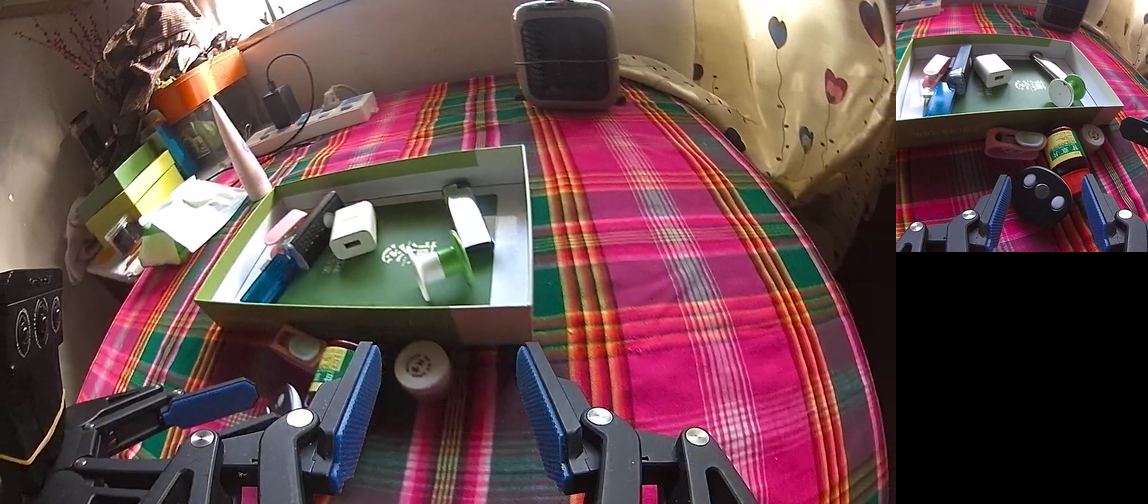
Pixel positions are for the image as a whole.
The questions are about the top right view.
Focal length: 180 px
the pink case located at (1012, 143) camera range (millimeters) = 143
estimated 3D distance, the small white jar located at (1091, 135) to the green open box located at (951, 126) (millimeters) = 128
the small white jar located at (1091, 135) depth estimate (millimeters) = 179
